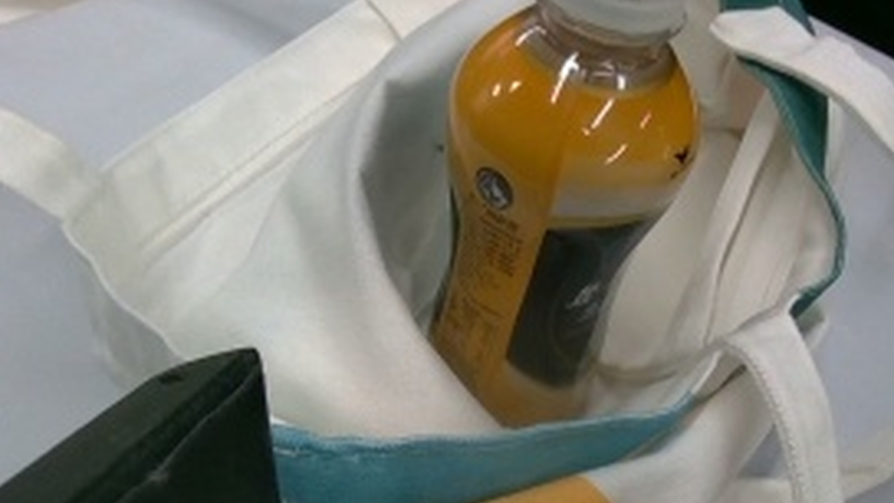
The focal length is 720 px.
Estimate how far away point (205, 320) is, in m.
0.200
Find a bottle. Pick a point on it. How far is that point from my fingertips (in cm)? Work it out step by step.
Where the fingertips would meet: pixel (609, 373), depth ≈ 11.4 cm
Bottle: pixel (570, 103), depth ≈ 14.5 cm
Ahead = object depth - fingertip depth = 14.5 - 11.4 = 3.1 cm
Right of the fingertips ≈ -0.5 cm
Down from the fingertips ≈ -5.3 cm
Distance = √(ahead² + right² + down²) = √(3.1² + (-0.5)² + (-5.3)²) = 6.2 cm
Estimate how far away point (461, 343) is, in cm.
21.1
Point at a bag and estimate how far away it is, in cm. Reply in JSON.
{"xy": [221, 228], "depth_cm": 24.5}
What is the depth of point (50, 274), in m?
0.248
